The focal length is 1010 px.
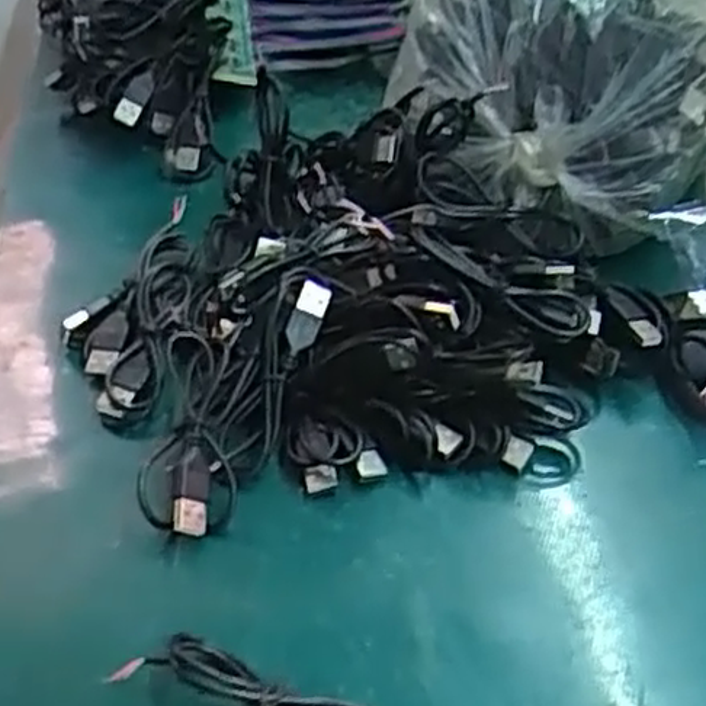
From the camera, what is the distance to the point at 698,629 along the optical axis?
0.352 metres

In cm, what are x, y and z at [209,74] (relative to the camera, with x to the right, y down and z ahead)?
(-8.2, -16.0, 59.1)

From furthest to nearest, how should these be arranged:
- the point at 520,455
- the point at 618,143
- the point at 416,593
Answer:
the point at 618,143 > the point at 520,455 > the point at 416,593

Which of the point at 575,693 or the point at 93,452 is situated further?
the point at 93,452

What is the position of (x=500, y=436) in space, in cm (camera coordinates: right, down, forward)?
(6.0, 3.4, 40.8)

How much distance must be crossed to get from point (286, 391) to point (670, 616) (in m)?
0.172

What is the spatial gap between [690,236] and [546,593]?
0.540 ft

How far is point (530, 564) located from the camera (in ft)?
1.232

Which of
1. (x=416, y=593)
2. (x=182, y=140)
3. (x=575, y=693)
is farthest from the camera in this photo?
(x=182, y=140)

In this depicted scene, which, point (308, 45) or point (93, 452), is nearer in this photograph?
point (93, 452)

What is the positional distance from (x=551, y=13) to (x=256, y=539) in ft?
0.827

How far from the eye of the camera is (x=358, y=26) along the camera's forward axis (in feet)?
2.095

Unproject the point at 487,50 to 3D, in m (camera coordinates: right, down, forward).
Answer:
(0.061, -0.136, 0.457)

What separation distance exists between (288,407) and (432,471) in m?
0.065

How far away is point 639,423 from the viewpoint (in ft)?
1.402

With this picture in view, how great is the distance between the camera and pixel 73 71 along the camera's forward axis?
0.602m

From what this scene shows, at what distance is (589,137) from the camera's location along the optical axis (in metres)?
0.454

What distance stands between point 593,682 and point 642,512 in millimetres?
82

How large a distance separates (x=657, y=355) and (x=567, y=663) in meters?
0.152

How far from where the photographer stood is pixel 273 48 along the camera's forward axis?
0.623 m

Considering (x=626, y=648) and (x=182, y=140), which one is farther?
(x=182, y=140)

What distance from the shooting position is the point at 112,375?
43.9cm

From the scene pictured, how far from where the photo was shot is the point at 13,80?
1320mm
